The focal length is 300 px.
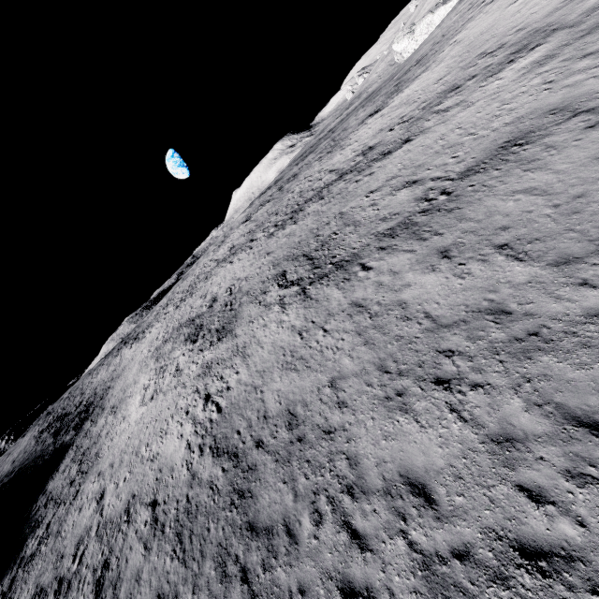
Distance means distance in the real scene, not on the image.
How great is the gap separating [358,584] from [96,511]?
19136 millimetres

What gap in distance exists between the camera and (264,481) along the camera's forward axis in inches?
430

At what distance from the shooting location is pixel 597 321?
7555 mm

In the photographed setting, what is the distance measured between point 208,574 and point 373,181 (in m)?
25.0

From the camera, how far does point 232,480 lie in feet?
39.4

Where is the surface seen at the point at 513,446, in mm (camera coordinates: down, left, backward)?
(3424, -4968, -6957)

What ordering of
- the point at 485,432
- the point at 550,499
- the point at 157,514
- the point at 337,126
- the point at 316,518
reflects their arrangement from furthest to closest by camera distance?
the point at 337,126, the point at 157,514, the point at 316,518, the point at 485,432, the point at 550,499

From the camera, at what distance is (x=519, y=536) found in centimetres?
593

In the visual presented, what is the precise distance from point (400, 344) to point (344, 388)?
2.66 metres

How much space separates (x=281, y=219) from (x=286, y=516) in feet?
110

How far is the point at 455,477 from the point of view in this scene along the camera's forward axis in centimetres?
726

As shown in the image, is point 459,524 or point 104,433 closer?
point 459,524

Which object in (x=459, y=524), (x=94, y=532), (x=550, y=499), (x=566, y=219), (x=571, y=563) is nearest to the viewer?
(x=571, y=563)

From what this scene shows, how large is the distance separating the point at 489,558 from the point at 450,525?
846 mm

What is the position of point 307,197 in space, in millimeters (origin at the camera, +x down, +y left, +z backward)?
(-12468, -968, -36438)

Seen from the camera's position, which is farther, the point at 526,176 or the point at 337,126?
the point at 337,126

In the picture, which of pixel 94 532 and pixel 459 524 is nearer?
pixel 459 524

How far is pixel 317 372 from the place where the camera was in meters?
13.1

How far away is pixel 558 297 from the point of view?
858cm

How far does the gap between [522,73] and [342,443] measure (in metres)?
24.0

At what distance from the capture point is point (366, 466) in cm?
886

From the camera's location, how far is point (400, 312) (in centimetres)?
1227

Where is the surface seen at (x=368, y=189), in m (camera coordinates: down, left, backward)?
(-8.69, -5.43, -23.66)
